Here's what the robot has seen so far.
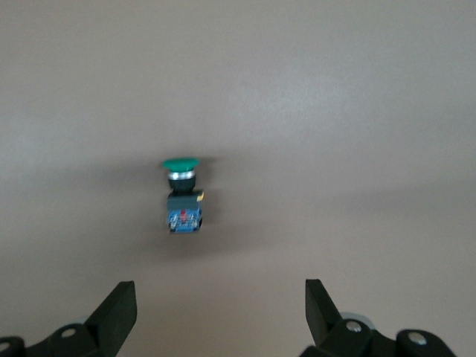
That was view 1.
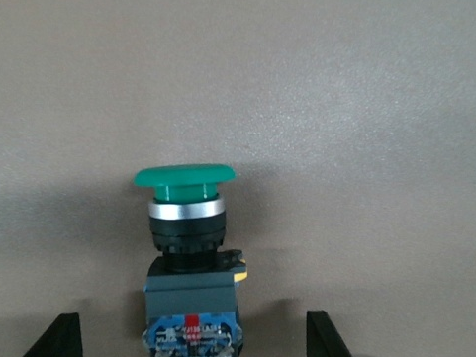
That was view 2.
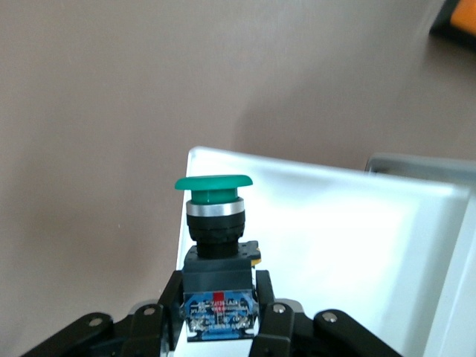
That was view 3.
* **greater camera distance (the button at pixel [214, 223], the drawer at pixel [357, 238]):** the drawer
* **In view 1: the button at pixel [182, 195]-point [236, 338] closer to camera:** the button at pixel [182, 195]
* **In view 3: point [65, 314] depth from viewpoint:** 362 mm
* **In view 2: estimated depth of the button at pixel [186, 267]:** 140 mm
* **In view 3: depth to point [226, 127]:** 318 mm
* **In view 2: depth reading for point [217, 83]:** 161 mm
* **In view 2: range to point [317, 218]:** 163 mm
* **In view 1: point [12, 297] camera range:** 347 mm
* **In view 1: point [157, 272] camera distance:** 343 mm
